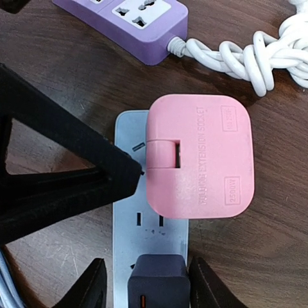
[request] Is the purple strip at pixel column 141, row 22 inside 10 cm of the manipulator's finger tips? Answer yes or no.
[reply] No
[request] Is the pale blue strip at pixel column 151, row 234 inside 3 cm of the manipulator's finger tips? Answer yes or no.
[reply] No
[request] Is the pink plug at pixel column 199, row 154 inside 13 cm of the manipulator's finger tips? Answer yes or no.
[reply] Yes
